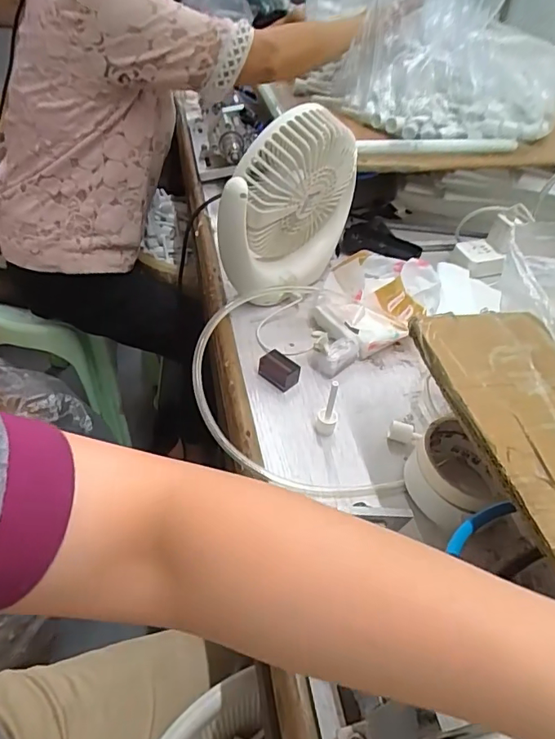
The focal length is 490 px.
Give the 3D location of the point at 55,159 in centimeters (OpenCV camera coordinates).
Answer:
(-34.4, -32.6, 76.8)

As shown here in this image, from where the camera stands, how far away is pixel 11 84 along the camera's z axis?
764mm

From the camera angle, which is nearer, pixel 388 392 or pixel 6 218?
pixel 388 392

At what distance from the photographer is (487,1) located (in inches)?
30.11

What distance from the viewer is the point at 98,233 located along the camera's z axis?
2.732 ft

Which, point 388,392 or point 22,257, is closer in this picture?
point 388,392

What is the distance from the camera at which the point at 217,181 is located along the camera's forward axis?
83.8 cm

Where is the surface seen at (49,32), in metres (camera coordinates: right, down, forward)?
(-0.320, -0.473, 0.693)

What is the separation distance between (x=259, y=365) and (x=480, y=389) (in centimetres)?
24.6

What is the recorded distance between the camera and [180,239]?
3.263ft

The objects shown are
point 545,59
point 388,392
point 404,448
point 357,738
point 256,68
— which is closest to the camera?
point 357,738

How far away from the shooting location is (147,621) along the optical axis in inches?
8.40

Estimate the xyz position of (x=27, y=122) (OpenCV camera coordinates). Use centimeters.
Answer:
(-36.9, -36.4, 72.8)

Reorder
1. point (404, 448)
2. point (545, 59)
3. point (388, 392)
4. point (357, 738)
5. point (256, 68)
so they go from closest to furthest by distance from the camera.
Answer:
point (357, 738) → point (404, 448) → point (388, 392) → point (256, 68) → point (545, 59)

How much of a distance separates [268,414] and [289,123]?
293 millimetres

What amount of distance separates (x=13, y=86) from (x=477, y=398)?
82.5cm

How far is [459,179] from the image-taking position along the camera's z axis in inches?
31.31

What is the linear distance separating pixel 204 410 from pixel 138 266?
60.8 cm

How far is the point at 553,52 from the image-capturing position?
81.9 centimetres

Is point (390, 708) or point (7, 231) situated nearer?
point (390, 708)

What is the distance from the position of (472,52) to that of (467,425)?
2.049ft

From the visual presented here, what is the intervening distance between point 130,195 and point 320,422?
22.69 inches

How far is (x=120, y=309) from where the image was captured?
0.881 metres
